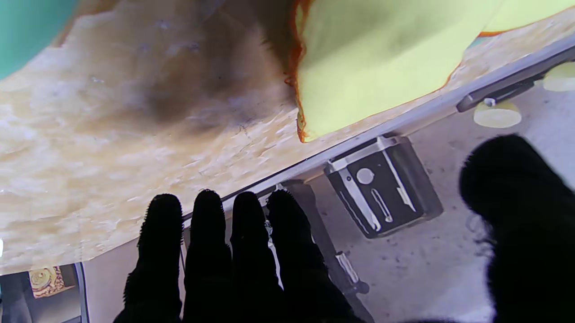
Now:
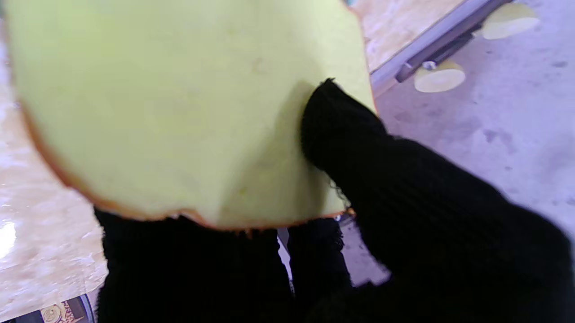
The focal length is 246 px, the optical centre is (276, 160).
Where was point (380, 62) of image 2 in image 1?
[450, 89]
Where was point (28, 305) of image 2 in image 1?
[28, 263]
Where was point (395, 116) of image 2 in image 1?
[450, 142]
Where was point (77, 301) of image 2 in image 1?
[71, 269]
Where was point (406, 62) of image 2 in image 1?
[468, 94]
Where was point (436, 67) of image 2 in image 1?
[496, 105]
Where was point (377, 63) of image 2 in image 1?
[447, 89]
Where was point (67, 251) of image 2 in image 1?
[105, 212]
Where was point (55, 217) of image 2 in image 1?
[124, 173]
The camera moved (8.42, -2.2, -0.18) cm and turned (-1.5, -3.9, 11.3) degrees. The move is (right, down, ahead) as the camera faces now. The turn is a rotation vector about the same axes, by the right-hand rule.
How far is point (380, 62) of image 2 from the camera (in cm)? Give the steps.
Same point in image 1: (450, 89)
Lens distortion: small
Without the rotation = (450, 89) rotated by (1.5, 3.9, -11.3) degrees = (459, 42)
Parallax in x = 459 - 380 = 79 px
Pixels from centre = 459 - 276 = 183 px
Depth = (focal length × move right - pixels from centre × move ahead) / parallax = (246 × 8.42 - 183 × (-0.18)) / 79 = (2071.32 - (-32.94)) / 79 = 2104.26 / 79 = 26.6 cm
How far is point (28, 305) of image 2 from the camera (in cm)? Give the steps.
Same point in image 1: (28, 263)
Lens distortion: too large to triangulate
Depth by eye ≈ 35.0 cm
